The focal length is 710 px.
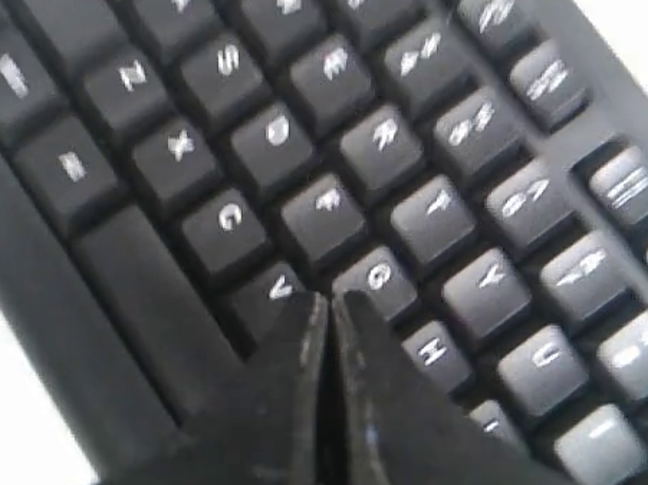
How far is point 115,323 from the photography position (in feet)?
0.506

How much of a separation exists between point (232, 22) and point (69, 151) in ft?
0.149

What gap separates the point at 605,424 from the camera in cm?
14.9

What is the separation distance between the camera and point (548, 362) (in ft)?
0.491

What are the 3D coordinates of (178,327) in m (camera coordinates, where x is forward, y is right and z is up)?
(0.151, -0.030, -0.018)

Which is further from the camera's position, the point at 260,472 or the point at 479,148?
the point at 479,148

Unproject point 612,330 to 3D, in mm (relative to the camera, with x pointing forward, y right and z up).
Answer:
(150, 60, -18)

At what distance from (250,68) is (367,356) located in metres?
0.083

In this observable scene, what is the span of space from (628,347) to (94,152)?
0.120 m

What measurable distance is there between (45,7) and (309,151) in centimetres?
6.7

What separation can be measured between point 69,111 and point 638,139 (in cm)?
12.5

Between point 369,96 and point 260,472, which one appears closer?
point 260,472

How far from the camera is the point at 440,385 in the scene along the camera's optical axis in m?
0.149

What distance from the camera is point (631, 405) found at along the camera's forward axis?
15.1 centimetres

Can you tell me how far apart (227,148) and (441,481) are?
103 mm

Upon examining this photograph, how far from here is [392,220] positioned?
0.151 metres

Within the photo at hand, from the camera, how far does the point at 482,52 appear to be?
15.5 centimetres

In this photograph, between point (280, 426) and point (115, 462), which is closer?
point (280, 426)

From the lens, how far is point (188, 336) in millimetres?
150

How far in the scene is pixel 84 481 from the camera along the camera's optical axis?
6.47 inches

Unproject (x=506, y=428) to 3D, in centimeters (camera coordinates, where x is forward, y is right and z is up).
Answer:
(14.9, 3.7, -3.8)
